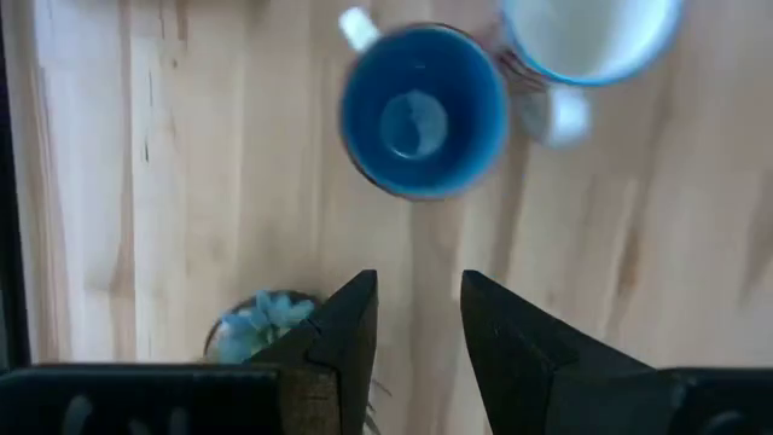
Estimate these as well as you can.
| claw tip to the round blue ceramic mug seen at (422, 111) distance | 8 inches |
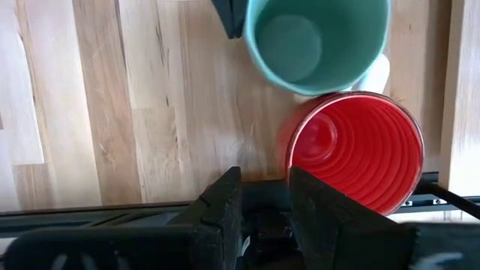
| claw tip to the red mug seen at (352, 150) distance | 6 inches |
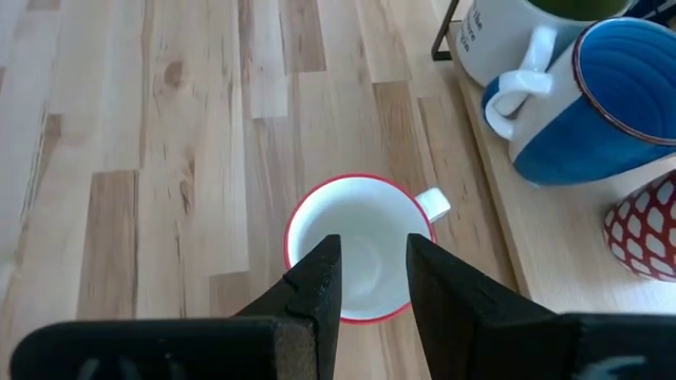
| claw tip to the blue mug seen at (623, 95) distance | 9 inches |
